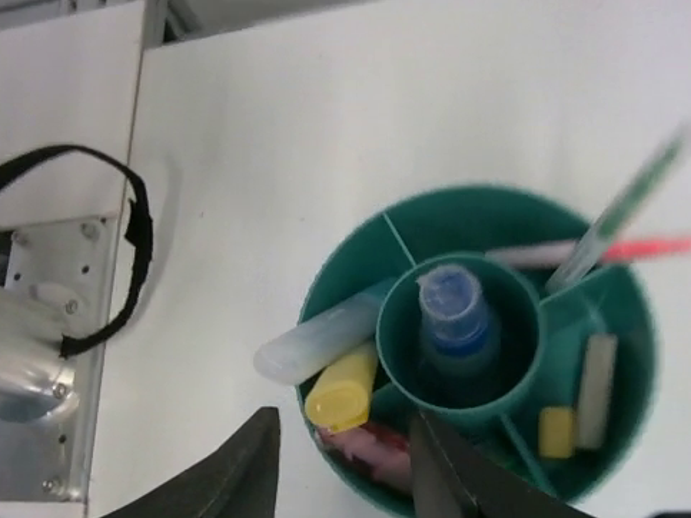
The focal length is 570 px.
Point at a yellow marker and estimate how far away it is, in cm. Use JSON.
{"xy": [342, 389], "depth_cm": 21.3}
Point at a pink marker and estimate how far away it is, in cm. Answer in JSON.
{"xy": [375, 448], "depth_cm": 23.3}
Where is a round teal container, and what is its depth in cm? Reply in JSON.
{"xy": [489, 202], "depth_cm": 26.3}
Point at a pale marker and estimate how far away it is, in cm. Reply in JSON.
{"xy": [316, 339], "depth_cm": 23.7}
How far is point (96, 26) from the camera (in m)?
0.47
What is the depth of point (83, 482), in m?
0.37
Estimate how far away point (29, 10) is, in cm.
51.3
